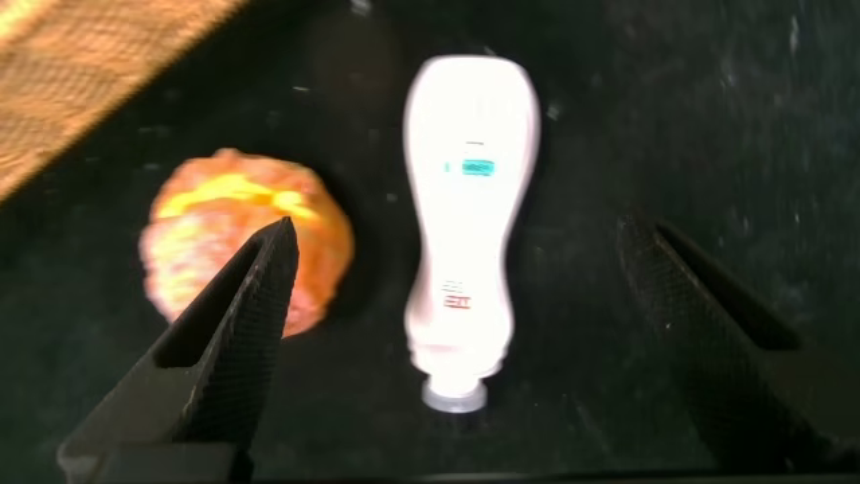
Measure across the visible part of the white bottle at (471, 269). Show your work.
Physical size: about 13.6 cm
Edges: (471, 57), (471, 410)
Size in pixels = 410 - 57 = 353 px
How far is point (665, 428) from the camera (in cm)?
20.4
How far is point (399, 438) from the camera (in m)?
0.210
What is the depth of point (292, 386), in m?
0.208
